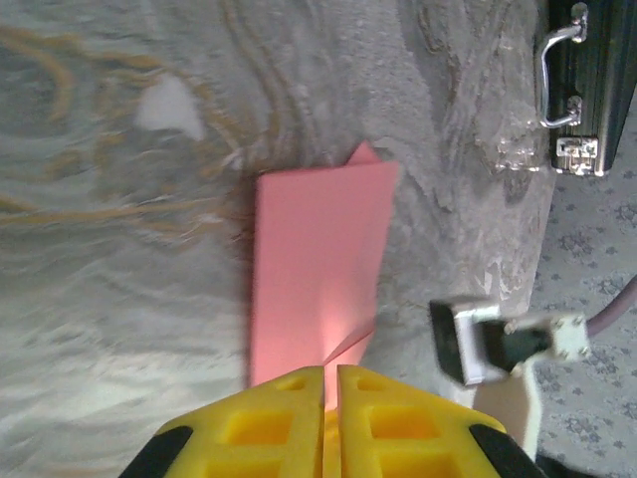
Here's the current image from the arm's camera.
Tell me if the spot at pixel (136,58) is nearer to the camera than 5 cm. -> No
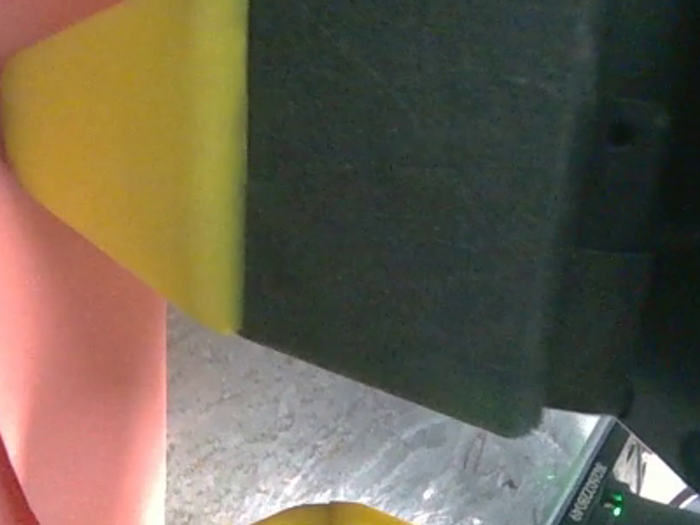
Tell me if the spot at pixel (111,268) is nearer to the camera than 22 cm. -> Yes
